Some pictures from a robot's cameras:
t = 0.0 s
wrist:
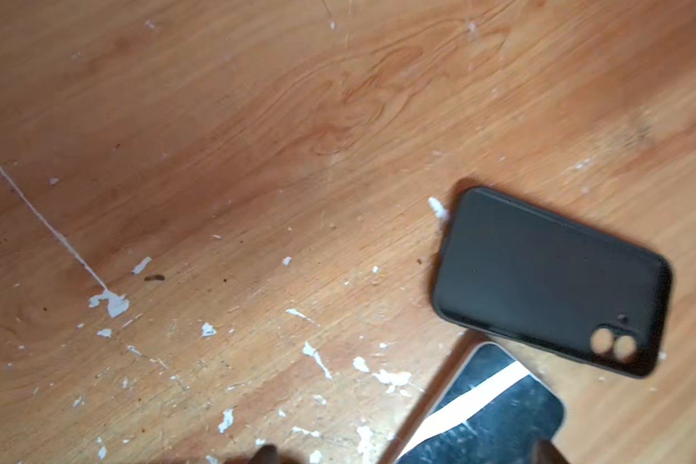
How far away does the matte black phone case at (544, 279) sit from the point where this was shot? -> 22.3 cm
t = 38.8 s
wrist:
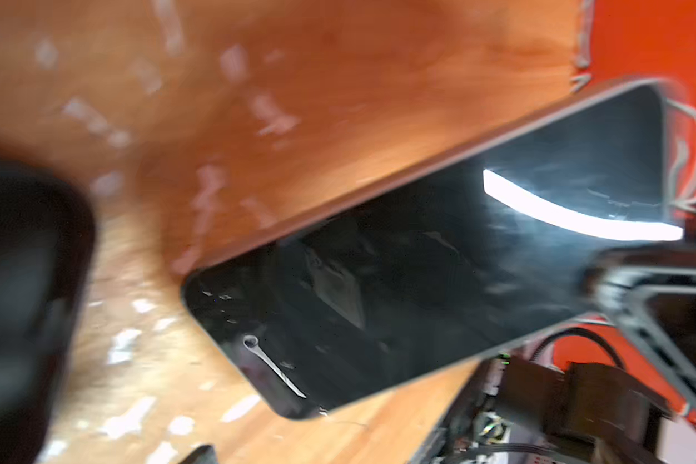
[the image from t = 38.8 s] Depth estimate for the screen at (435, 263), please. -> 11.5 cm
